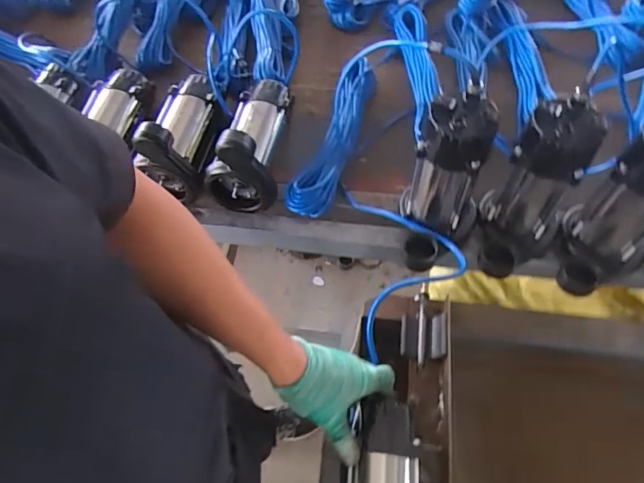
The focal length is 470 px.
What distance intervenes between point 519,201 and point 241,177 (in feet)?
1.401

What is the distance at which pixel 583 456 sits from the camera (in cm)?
72.1

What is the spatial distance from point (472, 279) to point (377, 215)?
81.0 centimetres

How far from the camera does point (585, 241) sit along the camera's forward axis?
28.22 inches

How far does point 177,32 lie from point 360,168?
0.456 metres

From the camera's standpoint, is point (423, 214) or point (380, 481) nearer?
point (380, 481)

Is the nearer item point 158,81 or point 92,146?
point 92,146

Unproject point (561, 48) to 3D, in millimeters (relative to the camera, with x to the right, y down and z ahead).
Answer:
(506, -408, 1013)

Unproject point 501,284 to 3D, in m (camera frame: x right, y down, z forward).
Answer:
(0.546, 0.129, 1.460)

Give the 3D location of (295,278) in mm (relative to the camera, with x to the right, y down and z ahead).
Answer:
(-91, 127, 1618)

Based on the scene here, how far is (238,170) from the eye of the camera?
0.718m

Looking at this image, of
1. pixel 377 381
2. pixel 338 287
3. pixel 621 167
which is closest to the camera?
pixel 377 381

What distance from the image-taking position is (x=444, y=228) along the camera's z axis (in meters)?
0.727

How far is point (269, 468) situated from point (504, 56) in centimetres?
116.4

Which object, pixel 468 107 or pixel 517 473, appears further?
pixel 517 473

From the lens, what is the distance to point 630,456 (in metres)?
0.697

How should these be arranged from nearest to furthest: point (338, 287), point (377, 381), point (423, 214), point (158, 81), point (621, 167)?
point (377, 381)
point (621, 167)
point (423, 214)
point (158, 81)
point (338, 287)

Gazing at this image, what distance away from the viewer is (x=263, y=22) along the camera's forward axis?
0.896 meters

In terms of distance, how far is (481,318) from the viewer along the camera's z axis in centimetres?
71.4

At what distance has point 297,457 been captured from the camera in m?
1.305

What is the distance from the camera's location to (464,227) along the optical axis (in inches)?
29.58

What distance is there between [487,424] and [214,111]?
0.704m

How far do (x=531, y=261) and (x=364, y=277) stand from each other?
0.873 m
